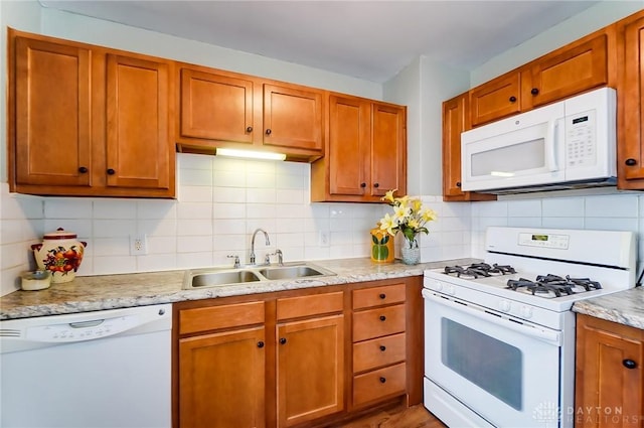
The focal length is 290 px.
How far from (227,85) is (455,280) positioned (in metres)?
1.80

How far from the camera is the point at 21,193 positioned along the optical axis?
4.76 feet

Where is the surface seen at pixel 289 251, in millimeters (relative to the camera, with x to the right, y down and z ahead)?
(-256, 291, 2275)

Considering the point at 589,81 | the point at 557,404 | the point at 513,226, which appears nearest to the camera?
the point at 557,404

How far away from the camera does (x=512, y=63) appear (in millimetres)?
2162

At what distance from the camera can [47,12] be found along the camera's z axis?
5.66 feet

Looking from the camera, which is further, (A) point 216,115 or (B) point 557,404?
(A) point 216,115

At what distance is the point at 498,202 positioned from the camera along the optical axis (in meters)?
2.25

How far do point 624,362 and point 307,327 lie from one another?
4.40 feet

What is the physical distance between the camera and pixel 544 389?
4.17ft

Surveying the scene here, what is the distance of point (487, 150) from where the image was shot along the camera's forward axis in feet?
6.25

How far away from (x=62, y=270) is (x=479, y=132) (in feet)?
8.59

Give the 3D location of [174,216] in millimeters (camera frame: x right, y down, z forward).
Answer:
(-989, 14, 1952)

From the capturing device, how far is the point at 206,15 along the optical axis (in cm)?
177

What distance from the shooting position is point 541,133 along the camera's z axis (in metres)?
1.60

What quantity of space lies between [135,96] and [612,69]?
2.42 m

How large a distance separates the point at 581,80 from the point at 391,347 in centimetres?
183

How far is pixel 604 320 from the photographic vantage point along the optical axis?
1.15 meters

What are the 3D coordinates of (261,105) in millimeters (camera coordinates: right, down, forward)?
(-390, -696, 1862)

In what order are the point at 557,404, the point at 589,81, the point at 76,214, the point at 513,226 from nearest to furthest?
the point at 557,404, the point at 589,81, the point at 76,214, the point at 513,226

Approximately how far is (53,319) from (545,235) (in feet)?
8.42

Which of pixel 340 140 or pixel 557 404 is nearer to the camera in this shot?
pixel 557 404
